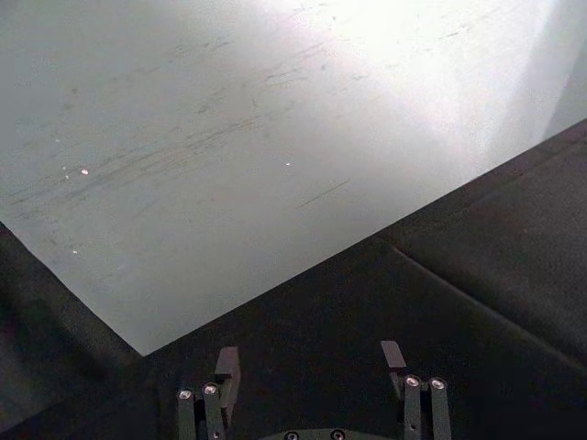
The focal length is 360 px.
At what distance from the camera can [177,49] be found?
0.581 meters

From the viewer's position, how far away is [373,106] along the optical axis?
724 mm

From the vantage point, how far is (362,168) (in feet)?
2.489

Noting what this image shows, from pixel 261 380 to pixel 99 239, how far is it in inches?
17.89

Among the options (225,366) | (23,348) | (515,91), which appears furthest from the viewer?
(515,91)

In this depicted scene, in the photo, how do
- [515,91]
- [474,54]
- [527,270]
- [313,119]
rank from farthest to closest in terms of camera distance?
[515,91], [474,54], [313,119], [527,270]

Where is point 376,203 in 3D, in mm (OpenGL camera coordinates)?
(180, 25, -798)

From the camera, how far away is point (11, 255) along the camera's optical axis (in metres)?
0.508

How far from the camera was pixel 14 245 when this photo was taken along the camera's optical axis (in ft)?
1.674

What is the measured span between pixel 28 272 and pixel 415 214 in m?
0.548

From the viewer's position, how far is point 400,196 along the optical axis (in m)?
0.815

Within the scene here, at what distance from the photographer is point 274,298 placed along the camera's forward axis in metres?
0.411

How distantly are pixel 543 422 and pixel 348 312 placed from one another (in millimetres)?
168

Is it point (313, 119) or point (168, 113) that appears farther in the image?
point (313, 119)

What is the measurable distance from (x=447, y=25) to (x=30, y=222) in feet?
2.786

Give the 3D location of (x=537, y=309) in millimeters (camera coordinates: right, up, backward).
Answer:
(193, -76, -285)

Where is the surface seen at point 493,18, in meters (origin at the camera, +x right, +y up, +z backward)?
(0.418, 0.412, -0.752)

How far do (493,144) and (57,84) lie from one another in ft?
2.938

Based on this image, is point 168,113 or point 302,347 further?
point 168,113

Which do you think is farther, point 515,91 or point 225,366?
point 515,91

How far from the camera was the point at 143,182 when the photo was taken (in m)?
0.626

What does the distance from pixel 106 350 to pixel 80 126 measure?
0.364 m

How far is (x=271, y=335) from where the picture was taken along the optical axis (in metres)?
0.361
